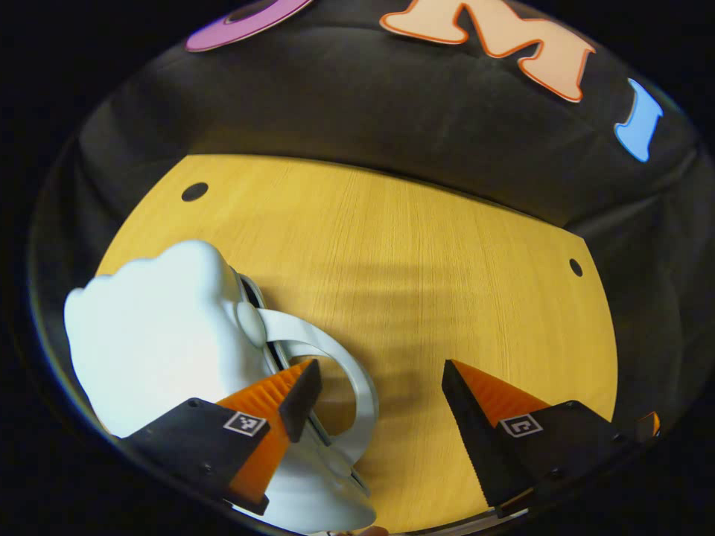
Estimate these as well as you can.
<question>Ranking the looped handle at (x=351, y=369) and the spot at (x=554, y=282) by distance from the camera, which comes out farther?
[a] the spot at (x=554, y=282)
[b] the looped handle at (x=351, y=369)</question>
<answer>[a]</answer>
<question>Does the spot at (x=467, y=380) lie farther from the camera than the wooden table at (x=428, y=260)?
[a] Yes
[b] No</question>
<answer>[b]</answer>
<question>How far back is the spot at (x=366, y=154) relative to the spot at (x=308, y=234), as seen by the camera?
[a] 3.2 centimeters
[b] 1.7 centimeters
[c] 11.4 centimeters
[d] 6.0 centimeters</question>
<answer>[d]</answer>
